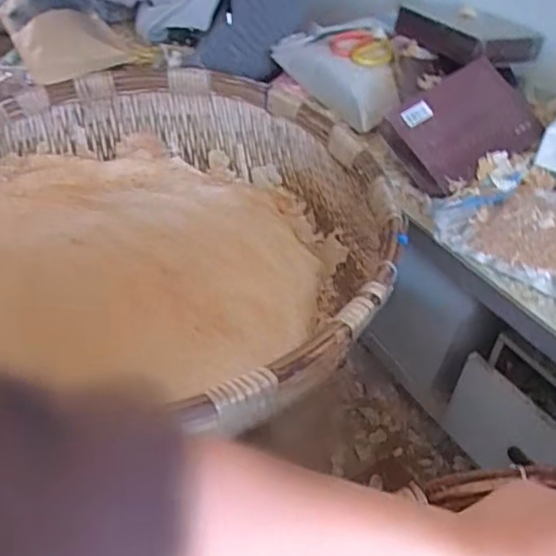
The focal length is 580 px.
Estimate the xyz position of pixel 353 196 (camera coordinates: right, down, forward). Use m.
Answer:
(0.107, -0.118, 0.851)

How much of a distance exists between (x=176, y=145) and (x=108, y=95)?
0.152 meters

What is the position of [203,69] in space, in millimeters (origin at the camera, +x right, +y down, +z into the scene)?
(-132, -365, 1025)

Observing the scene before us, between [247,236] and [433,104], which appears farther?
[247,236]

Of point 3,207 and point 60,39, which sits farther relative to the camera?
point 60,39

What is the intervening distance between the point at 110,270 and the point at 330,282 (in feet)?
1.138

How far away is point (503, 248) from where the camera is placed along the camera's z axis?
2.416ft

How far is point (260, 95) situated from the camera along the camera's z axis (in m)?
0.942

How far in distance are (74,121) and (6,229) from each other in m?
0.246

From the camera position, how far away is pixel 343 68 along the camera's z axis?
0.936 meters

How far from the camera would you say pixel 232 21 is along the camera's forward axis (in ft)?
3.213

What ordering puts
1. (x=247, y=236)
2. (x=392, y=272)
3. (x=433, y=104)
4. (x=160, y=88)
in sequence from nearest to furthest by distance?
(x=392, y=272)
(x=433, y=104)
(x=247, y=236)
(x=160, y=88)

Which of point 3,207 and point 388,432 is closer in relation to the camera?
point 3,207

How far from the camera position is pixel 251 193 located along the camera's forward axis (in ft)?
3.290

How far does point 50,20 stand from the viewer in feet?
3.583

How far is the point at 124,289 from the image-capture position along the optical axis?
0.878m

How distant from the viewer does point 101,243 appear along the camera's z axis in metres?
0.928

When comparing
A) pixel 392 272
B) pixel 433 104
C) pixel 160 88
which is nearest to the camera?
pixel 392 272

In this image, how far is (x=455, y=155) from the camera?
0.790 m

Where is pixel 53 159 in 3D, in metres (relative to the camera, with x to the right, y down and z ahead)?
(-0.397, -0.209, 1.011)

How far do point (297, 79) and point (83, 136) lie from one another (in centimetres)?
39.2

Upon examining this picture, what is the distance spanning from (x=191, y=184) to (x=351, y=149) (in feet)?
0.994

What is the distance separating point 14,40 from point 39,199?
298mm
